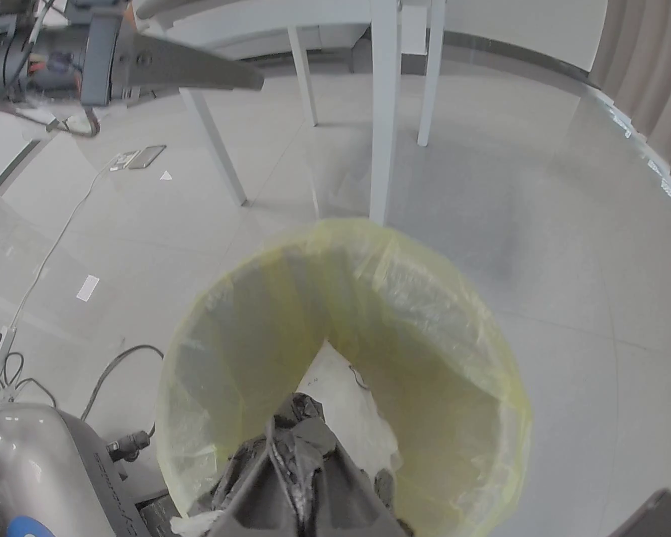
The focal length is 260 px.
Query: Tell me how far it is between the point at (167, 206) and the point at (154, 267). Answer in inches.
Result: Straight line: 8.3 inches.
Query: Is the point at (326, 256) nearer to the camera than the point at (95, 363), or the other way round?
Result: The point at (326, 256) is closest.
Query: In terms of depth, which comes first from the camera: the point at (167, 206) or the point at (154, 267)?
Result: The point at (154, 267) is in front.
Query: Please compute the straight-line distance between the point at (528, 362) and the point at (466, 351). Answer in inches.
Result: I get 12.0 inches.
